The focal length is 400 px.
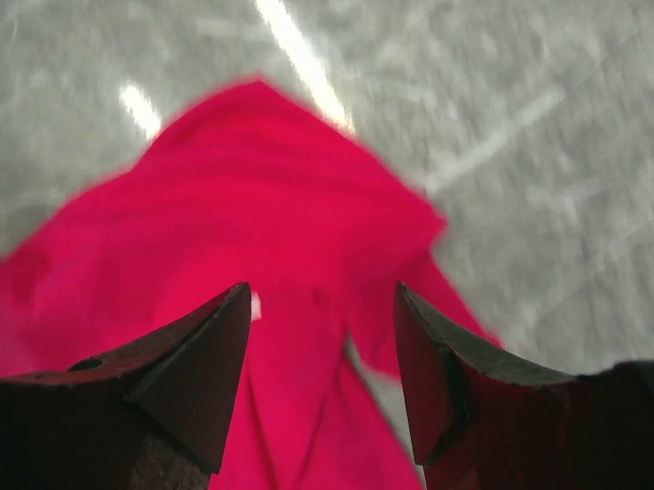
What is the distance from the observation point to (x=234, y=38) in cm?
24.4

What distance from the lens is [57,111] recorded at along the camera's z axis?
25.5 cm

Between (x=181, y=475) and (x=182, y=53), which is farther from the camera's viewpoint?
(x=182, y=53)

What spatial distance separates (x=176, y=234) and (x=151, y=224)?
1.5 cm

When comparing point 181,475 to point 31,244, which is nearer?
point 181,475

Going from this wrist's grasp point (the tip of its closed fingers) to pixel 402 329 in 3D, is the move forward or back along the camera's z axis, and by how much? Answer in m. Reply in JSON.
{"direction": "back", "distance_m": 0.022}

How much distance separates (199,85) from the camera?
0.820ft

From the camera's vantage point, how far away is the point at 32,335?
9.24 inches

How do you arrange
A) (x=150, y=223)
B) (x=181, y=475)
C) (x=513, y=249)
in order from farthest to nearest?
(x=513, y=249)
(x=150, y=223)
(x=181, y=475)

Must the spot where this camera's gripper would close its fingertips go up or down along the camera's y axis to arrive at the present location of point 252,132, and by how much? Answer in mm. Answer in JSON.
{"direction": "up", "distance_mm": 86}

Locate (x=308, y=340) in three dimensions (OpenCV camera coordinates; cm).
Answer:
(-1.7, 6.3, 26.0)

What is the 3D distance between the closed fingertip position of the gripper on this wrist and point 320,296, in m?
0.101

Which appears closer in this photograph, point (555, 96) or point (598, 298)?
point (555, 96)

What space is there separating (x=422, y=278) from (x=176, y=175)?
167mm

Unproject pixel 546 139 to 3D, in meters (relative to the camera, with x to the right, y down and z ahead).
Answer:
(0.133, -0.065, 0.250)

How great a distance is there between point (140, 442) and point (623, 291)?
0.990 feet

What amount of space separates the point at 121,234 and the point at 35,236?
0.056 m

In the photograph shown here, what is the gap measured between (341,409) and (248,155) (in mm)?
180

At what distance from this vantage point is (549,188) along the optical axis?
256 millimetres

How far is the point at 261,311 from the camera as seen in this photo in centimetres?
25.3

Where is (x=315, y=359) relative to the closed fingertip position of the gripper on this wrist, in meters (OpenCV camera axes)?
(-0.008, 0.058, 0.115)

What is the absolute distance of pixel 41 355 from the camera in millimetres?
240

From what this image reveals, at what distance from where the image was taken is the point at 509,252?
0.865 ft

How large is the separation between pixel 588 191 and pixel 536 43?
0.320ft

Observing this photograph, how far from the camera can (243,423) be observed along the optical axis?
0.915 feet

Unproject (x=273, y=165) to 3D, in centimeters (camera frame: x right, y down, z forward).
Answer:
(-3.7, -4.7, 24.2)

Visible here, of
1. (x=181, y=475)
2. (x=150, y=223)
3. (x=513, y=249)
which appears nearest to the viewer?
(x=181, y=475)
